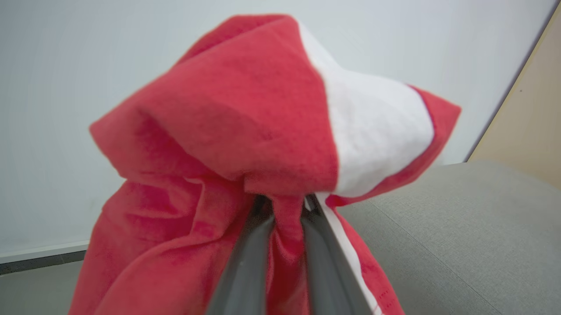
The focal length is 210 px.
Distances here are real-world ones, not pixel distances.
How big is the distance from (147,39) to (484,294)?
79.6 centimetres

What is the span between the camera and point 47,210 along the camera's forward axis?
0.479 meters

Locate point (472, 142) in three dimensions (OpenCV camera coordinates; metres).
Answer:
(1.300, -0.168, 1.407)

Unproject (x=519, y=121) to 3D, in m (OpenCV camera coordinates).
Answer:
(1.304, -0.251, 1.098)

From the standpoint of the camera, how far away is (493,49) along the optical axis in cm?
96.8

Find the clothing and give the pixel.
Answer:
[245,131]

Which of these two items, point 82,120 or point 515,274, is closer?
point 515,274

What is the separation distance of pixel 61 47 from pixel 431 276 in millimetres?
824

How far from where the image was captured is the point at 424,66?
813mm

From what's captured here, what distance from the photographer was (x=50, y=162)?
43.7cm

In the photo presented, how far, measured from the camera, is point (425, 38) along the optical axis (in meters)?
0.742

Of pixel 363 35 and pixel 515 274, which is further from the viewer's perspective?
pixel 363 35

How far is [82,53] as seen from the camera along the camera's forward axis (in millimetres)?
380

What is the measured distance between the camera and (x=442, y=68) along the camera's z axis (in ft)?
2.841

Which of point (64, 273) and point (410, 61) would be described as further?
point (410, 61)

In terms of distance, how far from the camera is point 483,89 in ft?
3.660

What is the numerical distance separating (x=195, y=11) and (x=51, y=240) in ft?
2.199

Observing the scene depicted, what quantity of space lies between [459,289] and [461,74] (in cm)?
100.6
